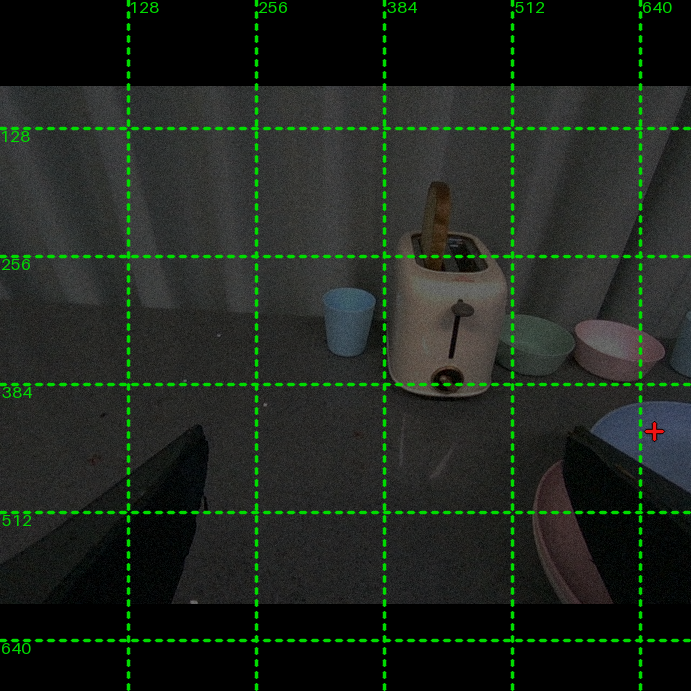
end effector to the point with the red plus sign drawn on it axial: 9.8 in
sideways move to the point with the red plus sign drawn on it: right: 11.7 in
